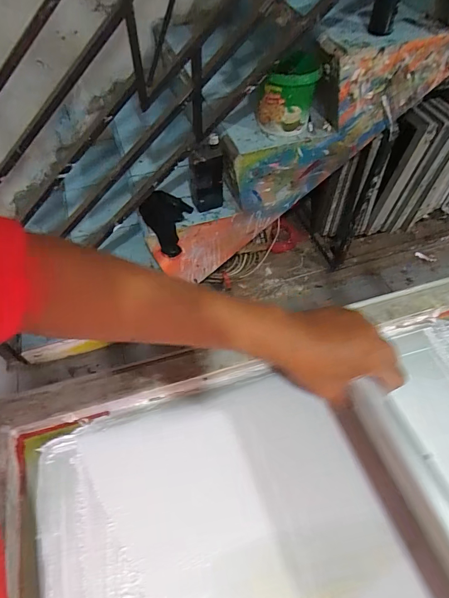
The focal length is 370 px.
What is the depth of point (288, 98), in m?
0.941
